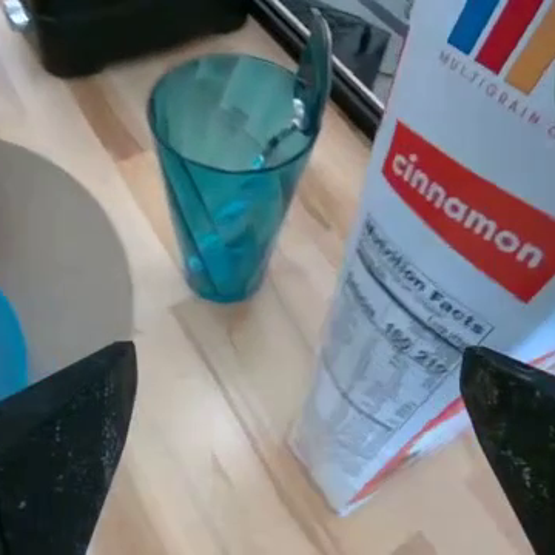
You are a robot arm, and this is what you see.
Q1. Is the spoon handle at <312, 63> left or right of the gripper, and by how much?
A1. 0.015 m to the right

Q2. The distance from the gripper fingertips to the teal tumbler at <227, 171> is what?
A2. 0.152 m

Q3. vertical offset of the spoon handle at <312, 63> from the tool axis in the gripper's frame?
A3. 0.070 m up

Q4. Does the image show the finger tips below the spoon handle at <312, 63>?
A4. yes

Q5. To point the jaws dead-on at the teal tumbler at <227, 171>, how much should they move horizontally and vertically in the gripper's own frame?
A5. 0.026 m to the left and 0.021 m up

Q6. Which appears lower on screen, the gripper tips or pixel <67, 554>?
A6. pixel <67, 554>

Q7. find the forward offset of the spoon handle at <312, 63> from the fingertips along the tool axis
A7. 0.165 m

